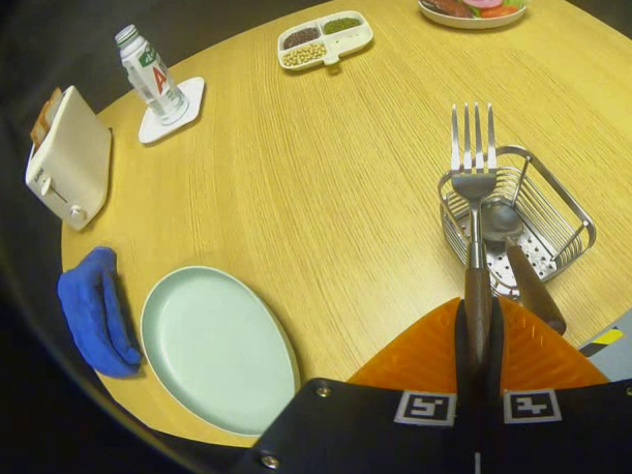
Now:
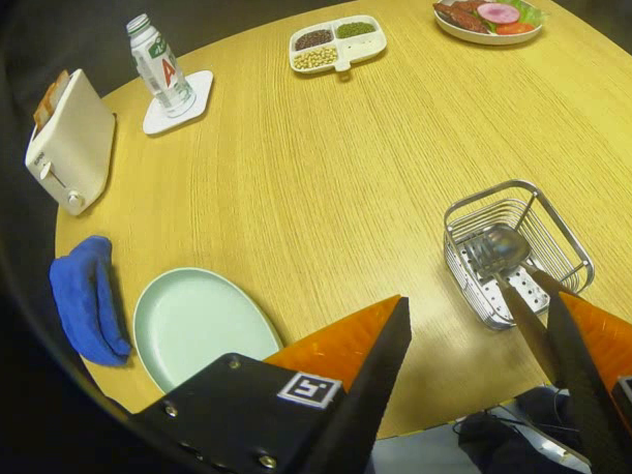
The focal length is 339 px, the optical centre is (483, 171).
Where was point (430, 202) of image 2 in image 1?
[426, 181]
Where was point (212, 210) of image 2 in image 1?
[212, 209]
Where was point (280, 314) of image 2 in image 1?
[283, 305]
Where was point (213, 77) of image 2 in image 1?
[204, 82]
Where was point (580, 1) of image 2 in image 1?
out of view
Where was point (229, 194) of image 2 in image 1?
[227, 191]
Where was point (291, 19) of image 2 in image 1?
[277, 20]
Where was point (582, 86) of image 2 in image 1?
[571, 62]
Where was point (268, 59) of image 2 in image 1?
[257, 60]
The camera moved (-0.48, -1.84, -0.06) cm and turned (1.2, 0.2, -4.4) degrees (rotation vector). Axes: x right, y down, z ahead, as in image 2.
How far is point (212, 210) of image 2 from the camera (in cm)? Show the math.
Same point in image 1: (212, 209)
Lens distortion: too large to triangulate
Estimated depth: about 27.6 cm
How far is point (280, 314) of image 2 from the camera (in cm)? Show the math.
Same point in image 1: (283, 305)
Lens distortion: too large to triangulate
Estimated depth: about 22.3 cm
